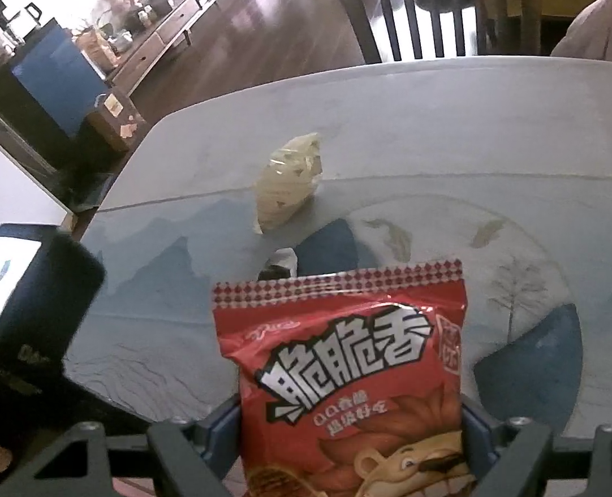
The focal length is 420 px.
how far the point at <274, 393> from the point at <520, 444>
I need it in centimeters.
7.0
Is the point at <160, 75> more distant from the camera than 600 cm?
nope
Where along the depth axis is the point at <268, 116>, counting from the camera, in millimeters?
476
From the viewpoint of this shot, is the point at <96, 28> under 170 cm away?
nope
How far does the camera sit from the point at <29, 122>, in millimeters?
1758
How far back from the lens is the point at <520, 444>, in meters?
0.071
